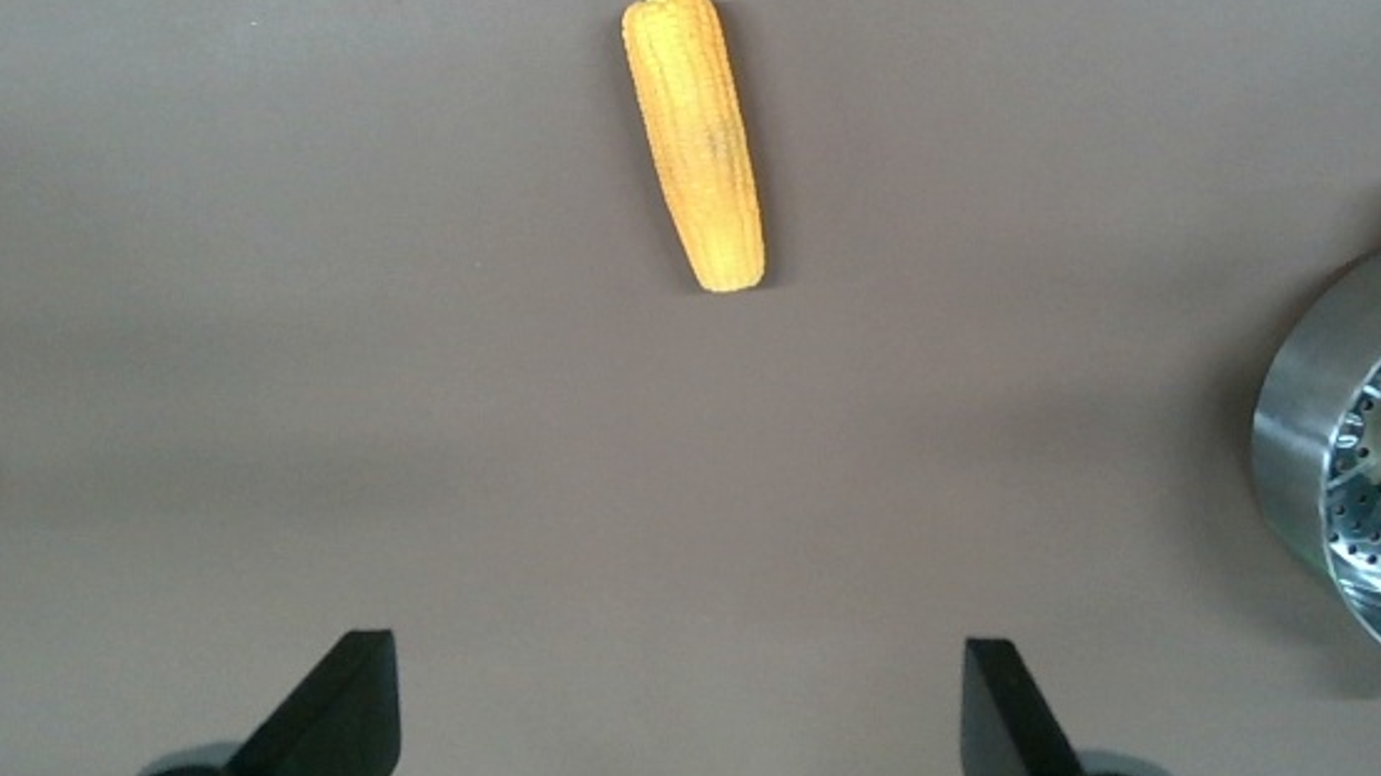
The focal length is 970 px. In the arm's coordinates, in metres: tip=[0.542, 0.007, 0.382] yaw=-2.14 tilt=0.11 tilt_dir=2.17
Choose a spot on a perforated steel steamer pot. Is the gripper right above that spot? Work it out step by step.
Perforated steel steamer pot: at (1320, 456)
Spot straight below the gripper: (753, 280)
Error right in the image ≈ 0.286 m
Error up in the image ≈ -0.085 m
Image right, in the arm's axes = (cos(yaw), sin(yaw)) = (cos(-2.14), sin(-2.14)) = (-0.539, -0.842)
Image up, in the arm's axes = (-sin(yaw), cos(yaw)) = (0.842, -0.539)
Move = error right × image right + error up × image up = 0.286 × (-0.539, -0.842) + (-0.085) × (0.842, -0.539) = (-0.226, -0.195) m
New position = tip + move = (0.542, 0.007) + (-0.226, -0.195) = (0.316, -0.188) m
Distance to move = √((-0.226)² + (-0.195)²) = 0.298 m
Lined up (within 0.02 m)? 0.298 ≥ 0.02, so no
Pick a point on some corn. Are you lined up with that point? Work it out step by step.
Corn: at (678, 55)
Spot straight below the gripper: (753, 280)
Error right in the image ≈ -0.034 m
Error up in the image ≈ 0.115 m
Image right, in the arm's axes = (cos(yaw), sin(yaw)) = (cos(-2.14), sin(-2.14)) = (-0.539, -0.842)
Image up, in the arm's axes = (-sin(yaw), cos(yaw)) = (0.842, -0.539)
Move = error right × image right + error up × image up = -0.034 × (-0.539, -0.842) + 0.115 × (0.842, -0.539) = (0.115, -0.033) m
New position = tip + move = (0.542, 0.007) + (0.115, -0.033) = (0.657, -0.026) m
Distance to move = √(0.115² + (-0.033)²) = 0.120 m
Lined up (within 0.02 m)? 0.120 ≥ 0.02, so no
